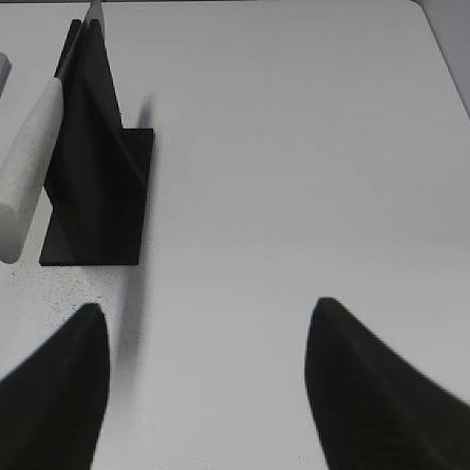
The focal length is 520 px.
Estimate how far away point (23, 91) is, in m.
0.549
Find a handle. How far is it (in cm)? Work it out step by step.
Pixel: (25, 169)
Edges: (4, 162), (46, 175)
Size in the image = √((46 - 4)² + (175 - 162)²) = 44 px
True size ≈ 2.3 cm
Distance = focal length × true size / size in the image = 520 × 2.3 / 44 = 27.2 cm
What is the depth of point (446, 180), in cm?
45.4
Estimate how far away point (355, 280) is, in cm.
39.7
